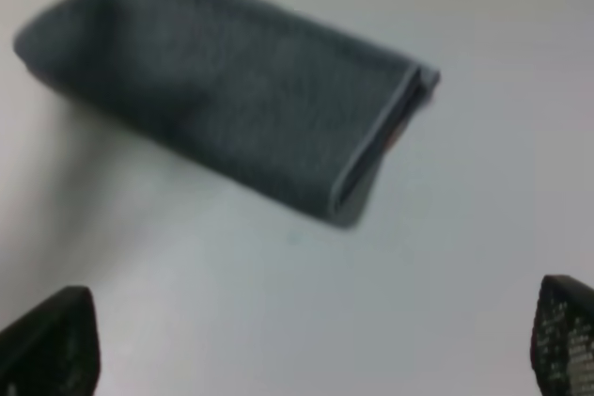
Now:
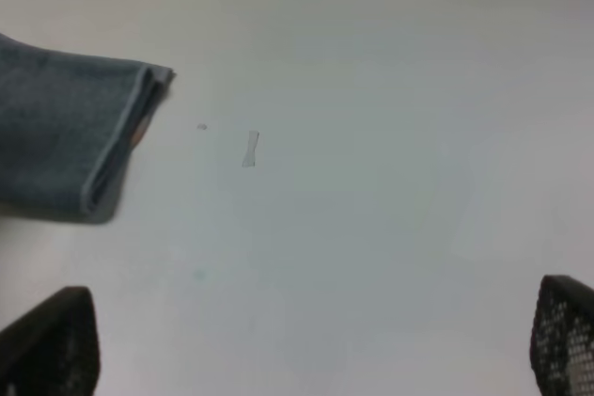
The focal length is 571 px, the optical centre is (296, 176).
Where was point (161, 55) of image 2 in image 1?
[295, 4]
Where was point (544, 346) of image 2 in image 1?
on the gripper
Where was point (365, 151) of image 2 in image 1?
[489, 141]
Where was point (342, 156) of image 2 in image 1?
[463, 141]
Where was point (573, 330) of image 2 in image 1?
on the gripper
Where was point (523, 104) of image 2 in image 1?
out of view
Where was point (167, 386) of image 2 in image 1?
[248, 332]
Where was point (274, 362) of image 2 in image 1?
[355, 336]
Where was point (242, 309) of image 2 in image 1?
[331, 276]
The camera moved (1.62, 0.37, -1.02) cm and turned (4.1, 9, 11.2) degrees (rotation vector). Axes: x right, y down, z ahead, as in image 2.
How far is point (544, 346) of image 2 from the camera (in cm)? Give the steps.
Match in image 1: it moves with the camera, so can't triangulate
Depth by eye ≈ 10.6 cm
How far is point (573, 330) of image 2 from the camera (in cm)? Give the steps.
Match in image 1: it moves with the camera, so can't triangulate
Depth by eye ≈ 9.7 cm
